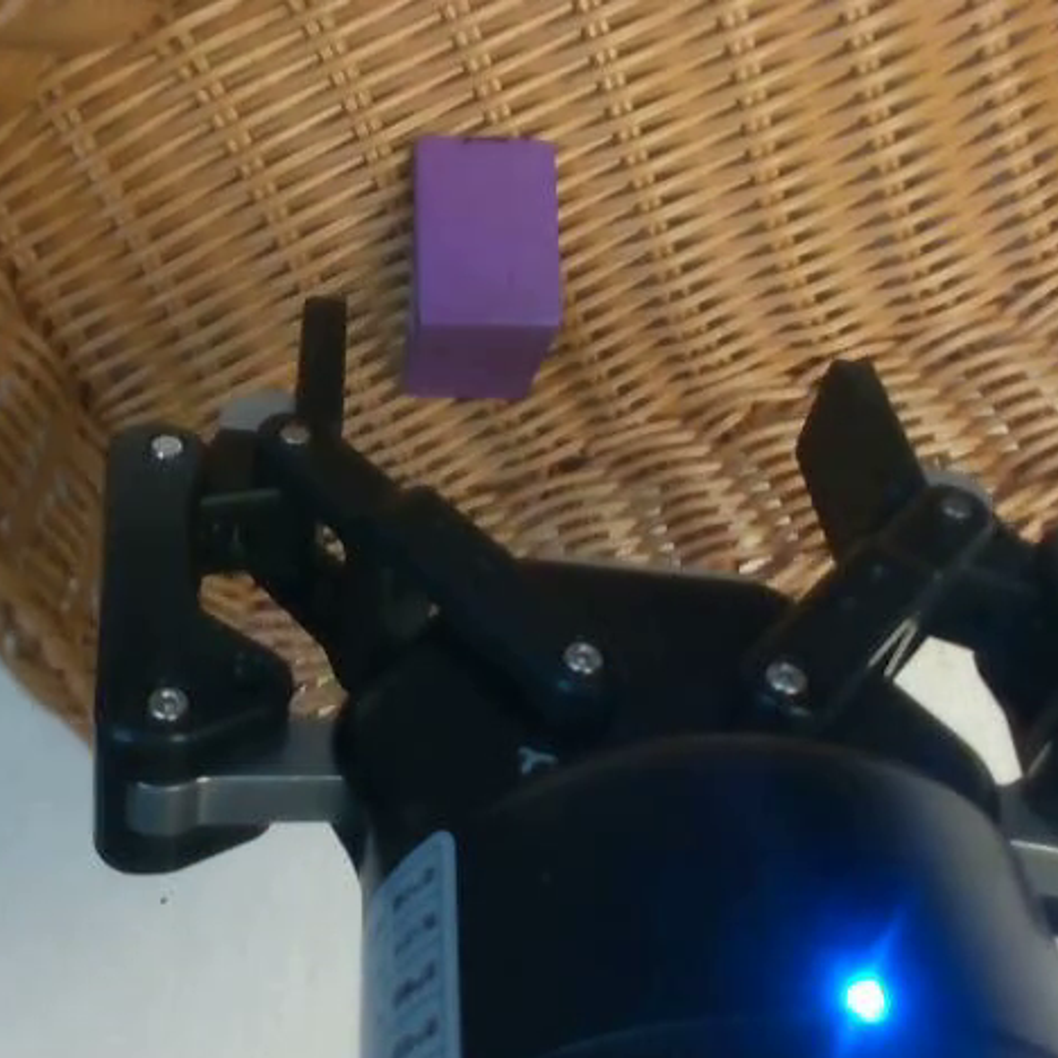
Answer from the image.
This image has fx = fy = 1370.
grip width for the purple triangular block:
3.1 cm
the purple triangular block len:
5.9 cm
